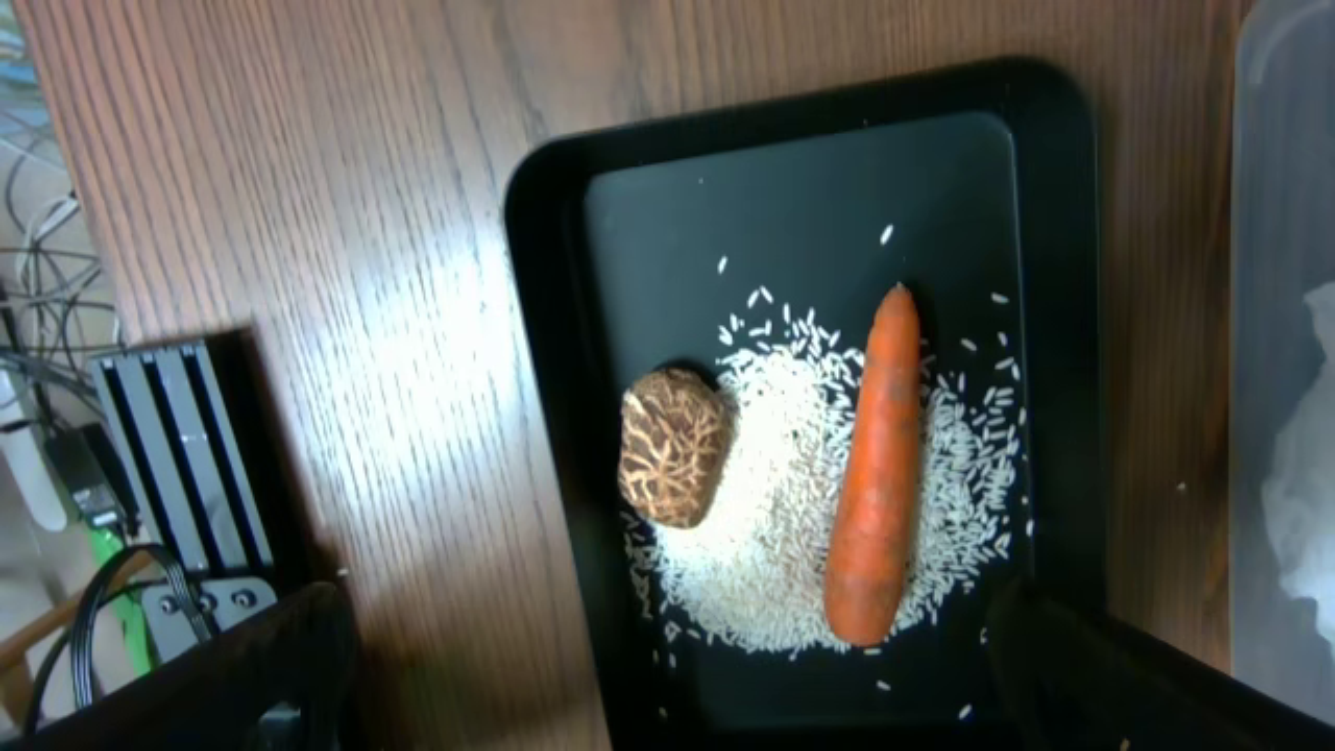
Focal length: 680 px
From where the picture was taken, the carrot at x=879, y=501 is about 0.247 metres away.
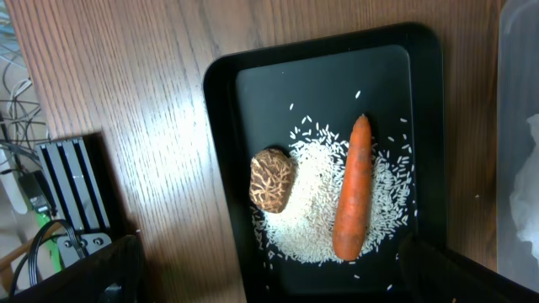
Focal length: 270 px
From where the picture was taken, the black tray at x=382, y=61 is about 0.237 metres away.
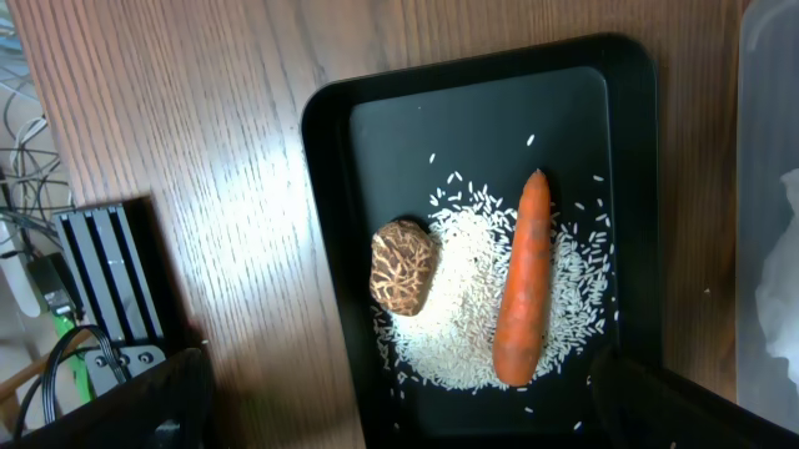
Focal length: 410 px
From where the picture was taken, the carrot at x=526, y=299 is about 0.247 metres away.
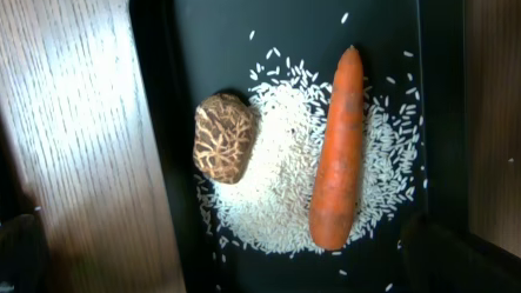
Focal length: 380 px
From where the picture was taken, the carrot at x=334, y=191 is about 0.249 metres away.
